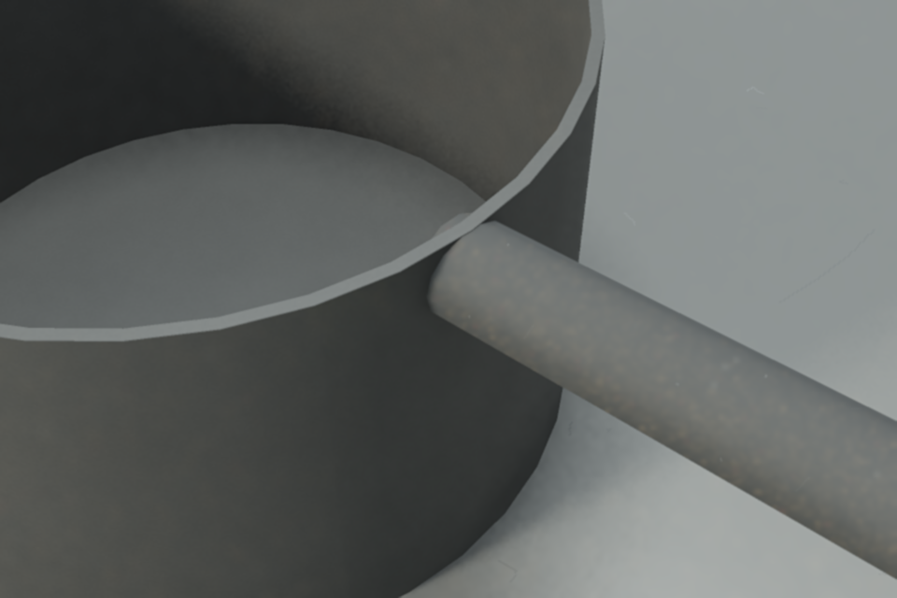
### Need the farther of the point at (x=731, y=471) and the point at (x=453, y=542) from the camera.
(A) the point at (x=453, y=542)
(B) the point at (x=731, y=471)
(A) the point at (x=453, y=542)

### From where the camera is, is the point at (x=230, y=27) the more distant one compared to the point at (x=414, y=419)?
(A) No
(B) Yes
(B) Yes

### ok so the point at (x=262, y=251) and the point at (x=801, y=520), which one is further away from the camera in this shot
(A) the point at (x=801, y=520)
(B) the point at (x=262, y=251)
(B) the point at (x=262, y=251)

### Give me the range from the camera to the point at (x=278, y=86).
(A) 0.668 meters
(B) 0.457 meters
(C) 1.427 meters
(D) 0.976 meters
(B) 0.457 meters

